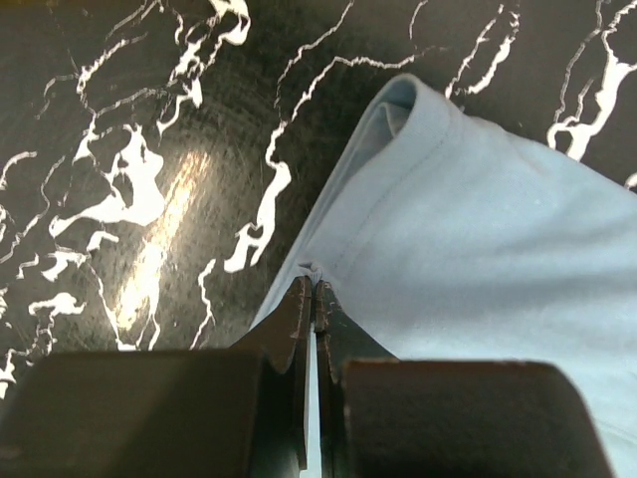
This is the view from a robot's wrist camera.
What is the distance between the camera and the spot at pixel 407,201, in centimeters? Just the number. 15.7
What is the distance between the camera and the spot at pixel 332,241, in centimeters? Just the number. 16.2
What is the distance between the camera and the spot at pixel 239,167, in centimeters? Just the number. 16.1
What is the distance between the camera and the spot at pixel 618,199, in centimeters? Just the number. 16.6
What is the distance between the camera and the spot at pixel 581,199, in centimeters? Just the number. 16.5
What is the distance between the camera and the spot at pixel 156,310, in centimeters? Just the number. 17.1
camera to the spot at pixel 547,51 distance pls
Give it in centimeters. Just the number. 16.0
